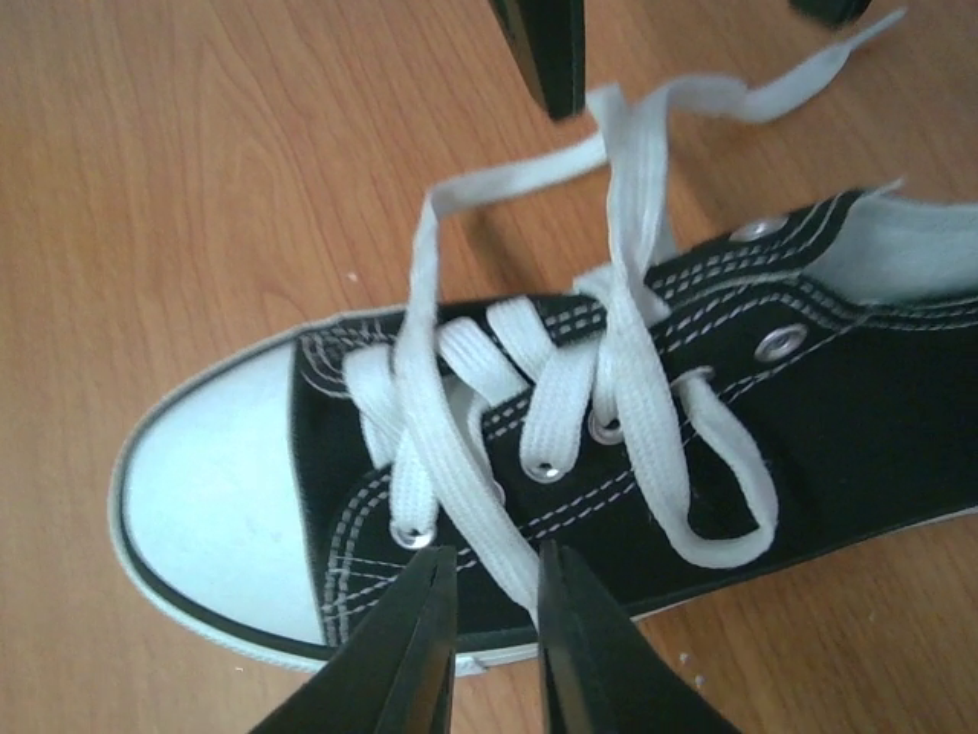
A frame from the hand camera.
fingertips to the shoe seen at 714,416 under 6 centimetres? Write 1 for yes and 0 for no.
1
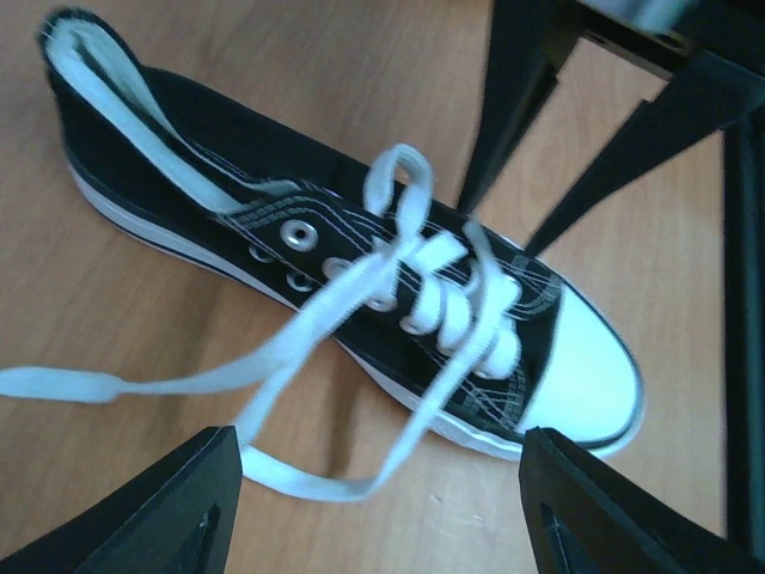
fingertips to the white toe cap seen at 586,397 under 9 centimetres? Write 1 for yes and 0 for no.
0
